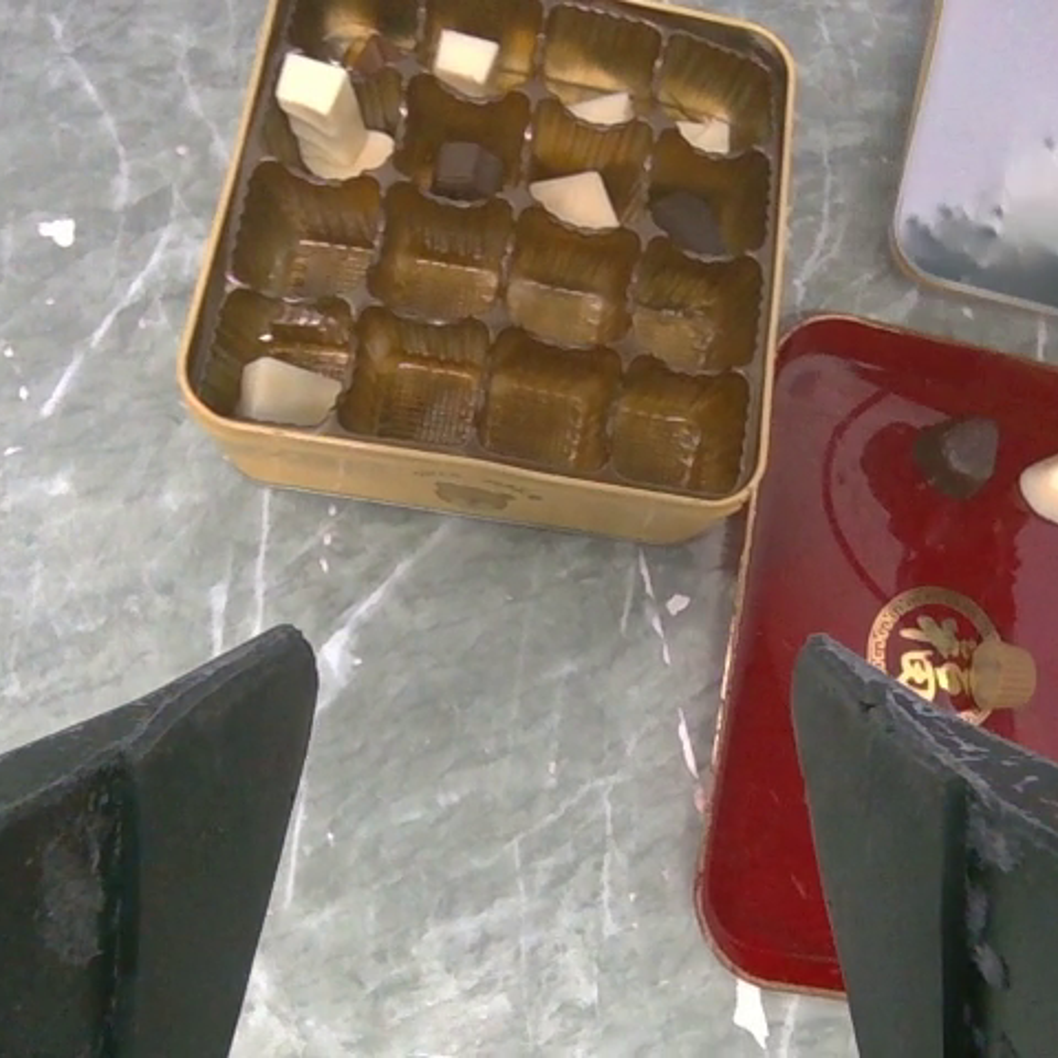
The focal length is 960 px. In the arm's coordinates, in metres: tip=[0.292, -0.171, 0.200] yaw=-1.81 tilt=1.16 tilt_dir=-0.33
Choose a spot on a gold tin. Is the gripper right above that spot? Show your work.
Gold tin: pixel (541, 347)
Spot straight below the gripper: (457, 726)
Offset right in the image ≈ 0.017 m
Offset up in the image ≈ 0.119 m
Image right, in the arm's axes = (cos(yaw), sin(yaw)) = (cos(-1.81), sin(-1.81)) = (-0.237, -0.972)
Image up, in the arm's axes = (-sin(yaw), cos(yaw)) = (0.972, -0.237)
Move = offset right × image right + offset up × image up = 0.017 × (-0.237, -0.972) + 0.119 × (0.972, -0.237) = (0.112, -0.045) m
Goal = tip + move = (0.292, -0.171) + (0.112, -0.045) = (0.404, -0.216) m
Length of the move = √(0.112² + (-0.045)²) = 0.121 m
Lined up (within 0.02 m)? 0.121 ≥ 0.02, so no
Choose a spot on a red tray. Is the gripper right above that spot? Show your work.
Red tray: pixel (880, 560)
Spot straight below the gripper: (457, 726)
Offset right in the image ≈ 0.155 m
Offset up in the image ≈ 0.065 m
Image right, in the arm's axes = (cos(yaw), sin(yaw)) = (cos(-1.81), sin(-1.81)) = (-0.237, -0.972)
Image up, in the arm's axes = (-sin(yaw), cos(yaw)) = (0.972, -0.237)
Move = offset right × image right + offset up × image up = 0.155 × (-0.237, -0.972) + 0.065 × (0.972, -0.237) = (0.026, -0.166) m
Goal = tip + move = (0.292, -0.171) + (0.026, -0.166) = (0.318, -0.337) m
Length of the move = √(0.026² + (-0.166)²) = 0.168 m
Lined up (within 0.02 m)? 0.168 ≥ 0.02, so no
